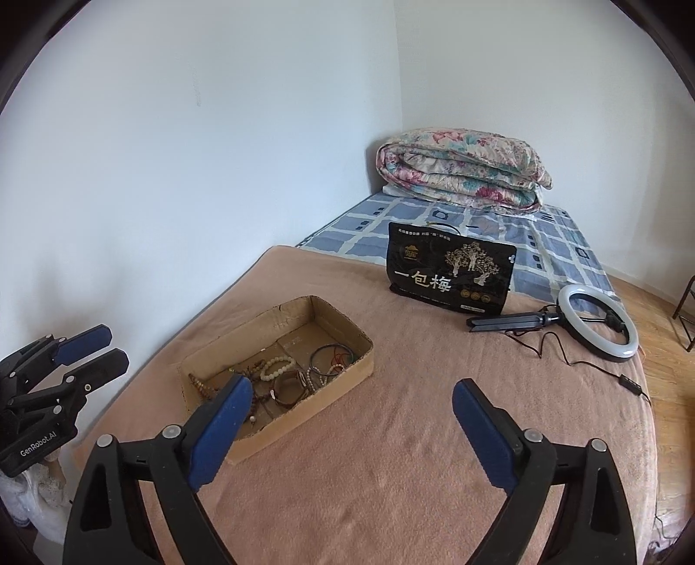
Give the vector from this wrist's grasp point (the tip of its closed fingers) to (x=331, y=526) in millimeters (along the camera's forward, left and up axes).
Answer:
(92, 22, -216)

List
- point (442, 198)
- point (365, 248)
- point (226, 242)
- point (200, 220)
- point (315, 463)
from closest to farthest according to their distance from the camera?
point (315, 463)
point (200, 220)
point (226, 242)
point (365, 248)
point (442, 198)

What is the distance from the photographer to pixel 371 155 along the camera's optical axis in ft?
3.54

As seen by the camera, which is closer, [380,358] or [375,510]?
[375,510]

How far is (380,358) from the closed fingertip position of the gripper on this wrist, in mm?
298

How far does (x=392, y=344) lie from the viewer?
43.9cm

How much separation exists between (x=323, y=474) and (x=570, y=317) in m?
0.53

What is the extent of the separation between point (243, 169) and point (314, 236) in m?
0.33

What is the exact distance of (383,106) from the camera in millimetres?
1039

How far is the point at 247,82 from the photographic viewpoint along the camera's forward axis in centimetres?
43.4

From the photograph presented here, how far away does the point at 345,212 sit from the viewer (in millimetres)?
1002

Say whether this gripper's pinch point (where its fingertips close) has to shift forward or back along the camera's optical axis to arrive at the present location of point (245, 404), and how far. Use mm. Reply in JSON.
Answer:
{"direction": "back", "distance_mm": 28}

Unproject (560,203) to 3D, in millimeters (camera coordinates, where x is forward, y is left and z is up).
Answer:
(1097, -1201, 564)

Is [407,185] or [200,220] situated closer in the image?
[200,220]

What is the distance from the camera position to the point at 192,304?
52.0cm

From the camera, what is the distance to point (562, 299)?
0.46 m

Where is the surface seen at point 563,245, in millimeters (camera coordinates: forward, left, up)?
(748, -800, 212)

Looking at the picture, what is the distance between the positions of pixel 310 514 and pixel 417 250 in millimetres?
449

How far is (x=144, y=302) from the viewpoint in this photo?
41.0 cm

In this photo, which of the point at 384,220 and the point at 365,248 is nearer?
the point at 365,248

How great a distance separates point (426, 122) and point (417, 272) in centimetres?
125.2

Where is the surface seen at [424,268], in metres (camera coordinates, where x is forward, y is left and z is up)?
(0.479, -0.138, 0.062)

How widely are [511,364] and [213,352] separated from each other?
0.49m

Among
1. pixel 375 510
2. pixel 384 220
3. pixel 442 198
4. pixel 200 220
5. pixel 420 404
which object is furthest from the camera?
pixel 442 198

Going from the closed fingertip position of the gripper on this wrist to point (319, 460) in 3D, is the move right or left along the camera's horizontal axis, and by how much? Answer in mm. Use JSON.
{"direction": "left", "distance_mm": 39}

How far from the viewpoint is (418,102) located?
116.8cm

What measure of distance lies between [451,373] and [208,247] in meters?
0.54
